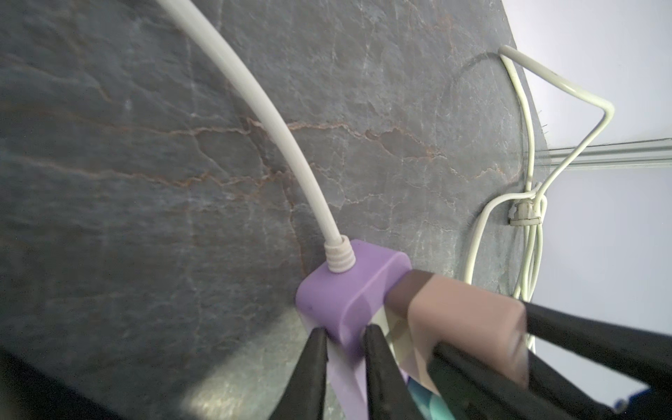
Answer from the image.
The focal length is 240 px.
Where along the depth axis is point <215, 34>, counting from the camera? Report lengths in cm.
about 7.5 centimeters
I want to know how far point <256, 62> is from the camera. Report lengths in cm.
about 9.2 centimeters
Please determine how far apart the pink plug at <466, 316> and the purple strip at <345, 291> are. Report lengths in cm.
about 4.3 centimeters
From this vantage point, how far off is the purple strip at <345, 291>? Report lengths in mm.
about 95 millimeters
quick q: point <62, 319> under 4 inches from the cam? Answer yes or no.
yes
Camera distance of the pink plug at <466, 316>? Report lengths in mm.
about 81 millimeters
